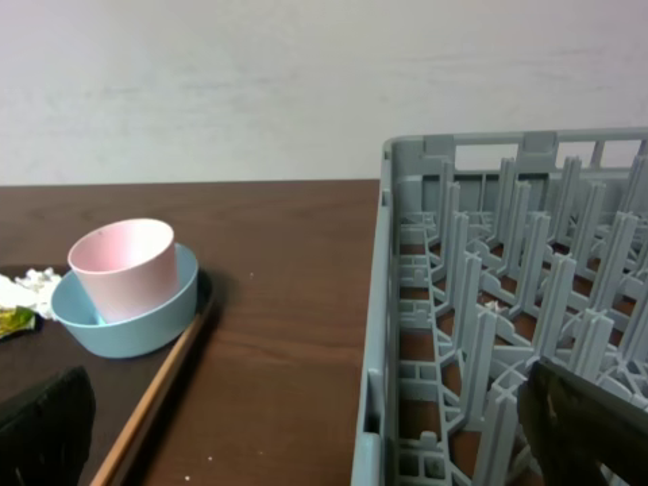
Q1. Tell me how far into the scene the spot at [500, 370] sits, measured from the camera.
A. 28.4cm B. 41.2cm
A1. A.

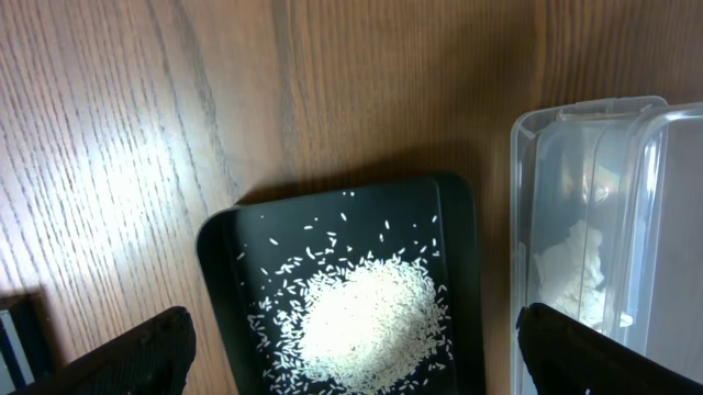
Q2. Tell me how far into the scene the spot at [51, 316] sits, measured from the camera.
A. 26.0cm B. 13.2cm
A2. A.

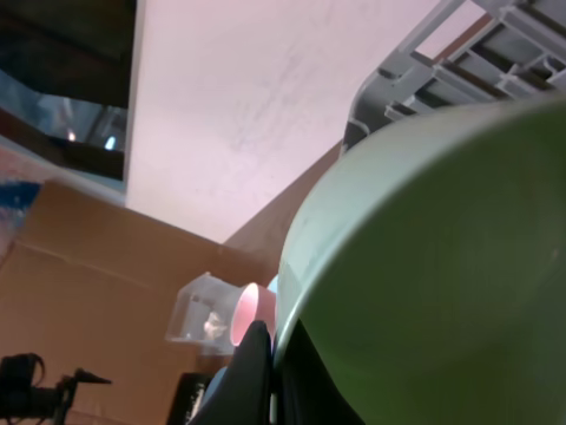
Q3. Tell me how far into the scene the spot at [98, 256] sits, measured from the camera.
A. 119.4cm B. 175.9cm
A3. A.

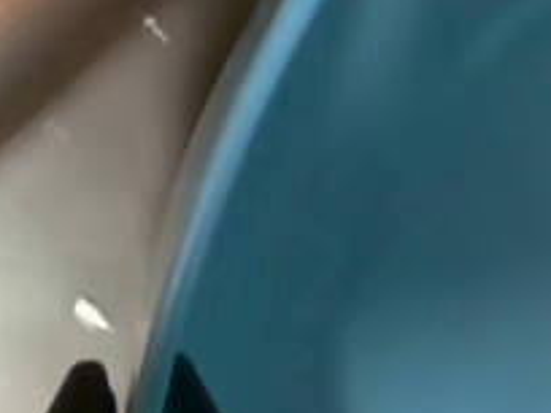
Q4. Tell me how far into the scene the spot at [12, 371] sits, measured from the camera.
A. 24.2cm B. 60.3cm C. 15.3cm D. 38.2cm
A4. C.

